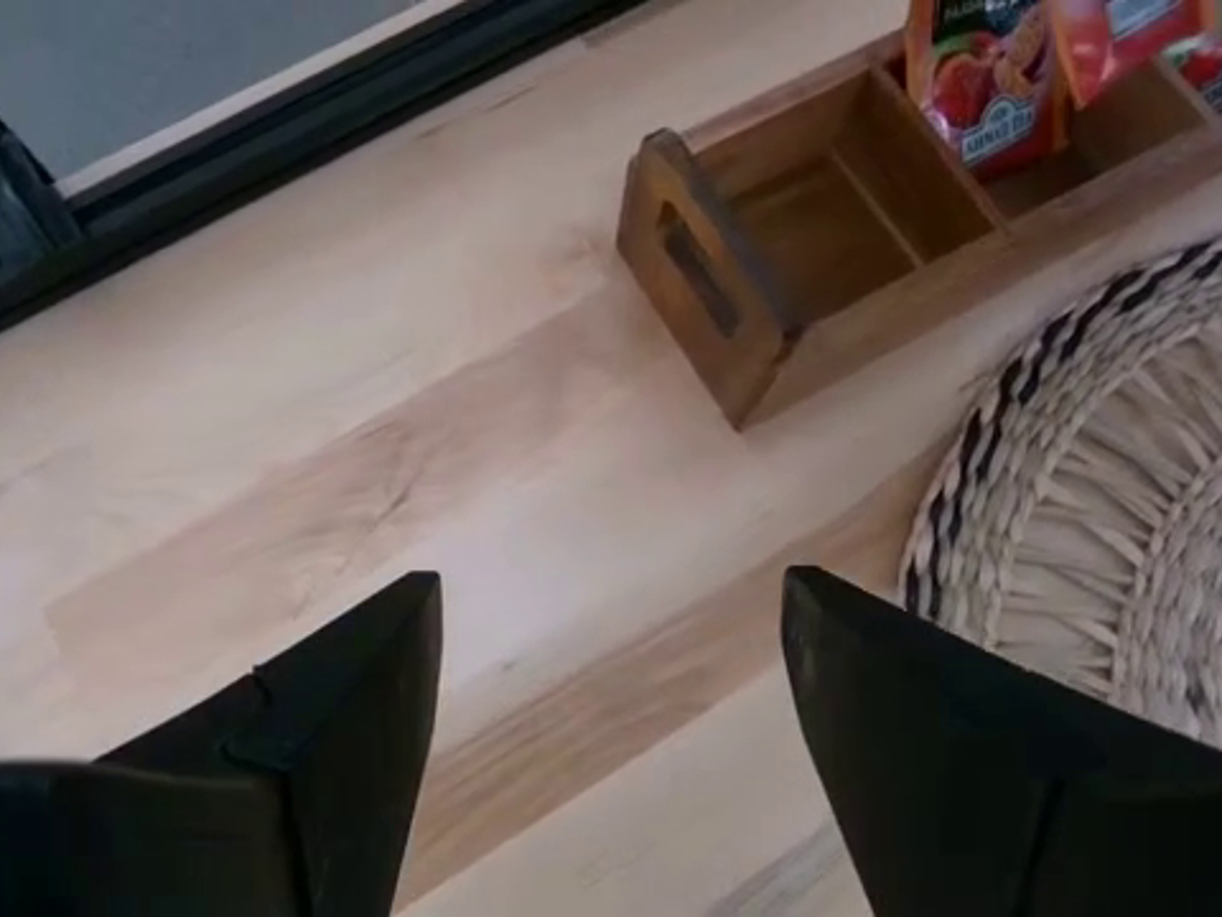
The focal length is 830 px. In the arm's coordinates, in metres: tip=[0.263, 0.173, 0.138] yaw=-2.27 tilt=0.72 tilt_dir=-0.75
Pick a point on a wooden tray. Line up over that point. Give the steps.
Wooden tray: at (818, 238)
Going straight down, the gripper lands at: (561, 707)
Offset right in the picture: about 0.087 m
Offset up in the picture: about 0.147 m
Picture right, in the arm's axes = (cos(yaw), sin(yaw)) = (cos(-2.27), sin(-2.27)) = (-0.644, -0.765)
Picture up, in the arm's axes = (-sin(yaw), cos(yaw)) = (0.765, -0.644)
Move = offset right * picture right + offset up * picture up = 0.087 * (-0.644, -0.765) + 0.147 * (0.765, -0.644) = (0.056, -0.161) m
Goal = tip + move = (0.263, 0.173) + (0.056, -0.161) = (0.319, 0.012) m
Distance to move = sqrt(0.056^2 + (-0.161)^2) = 0.170 m
Lined up to begin with (within 0.02 m)? 0.170 >= 0.02, so no
